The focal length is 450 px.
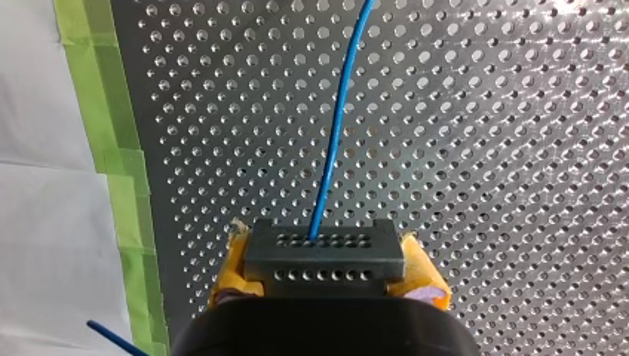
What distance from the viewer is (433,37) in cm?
34.7

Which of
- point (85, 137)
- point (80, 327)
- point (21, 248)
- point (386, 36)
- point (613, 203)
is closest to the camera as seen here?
point (386, 36)

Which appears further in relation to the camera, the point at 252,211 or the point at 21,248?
the point at 21,248

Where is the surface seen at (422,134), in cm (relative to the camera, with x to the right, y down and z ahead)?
(9.0, -4.8, 38.1)

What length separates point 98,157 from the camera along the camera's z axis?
16.78 inches

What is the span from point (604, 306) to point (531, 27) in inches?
10.73

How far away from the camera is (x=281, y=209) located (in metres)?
0.425

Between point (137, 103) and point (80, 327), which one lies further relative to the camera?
point (80, 327)

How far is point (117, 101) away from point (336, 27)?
0.670 feet

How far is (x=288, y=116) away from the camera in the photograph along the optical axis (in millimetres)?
387

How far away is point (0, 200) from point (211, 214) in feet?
0.758

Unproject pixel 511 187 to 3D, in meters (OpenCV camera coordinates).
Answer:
(0.169, -0.002, 0.389)

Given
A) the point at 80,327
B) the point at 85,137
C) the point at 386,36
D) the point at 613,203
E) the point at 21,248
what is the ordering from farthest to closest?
the point at 80,327 → the point at 21,248 → the point at 85,137 → the point at 613,203 → the point at 386,36

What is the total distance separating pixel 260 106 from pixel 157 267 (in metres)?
0.211

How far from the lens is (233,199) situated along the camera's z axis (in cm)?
42.9

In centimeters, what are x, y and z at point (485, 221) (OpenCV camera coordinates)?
(15.3, 2.8, 40.4)

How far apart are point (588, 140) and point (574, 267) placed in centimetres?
12.4

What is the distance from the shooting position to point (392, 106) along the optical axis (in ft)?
1.221

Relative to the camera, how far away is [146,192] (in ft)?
1.426

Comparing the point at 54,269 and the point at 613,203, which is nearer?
the point at 613,203

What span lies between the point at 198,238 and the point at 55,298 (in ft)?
0.694

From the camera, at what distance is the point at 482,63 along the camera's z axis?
35.0 cm

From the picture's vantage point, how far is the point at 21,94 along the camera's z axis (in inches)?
16.12
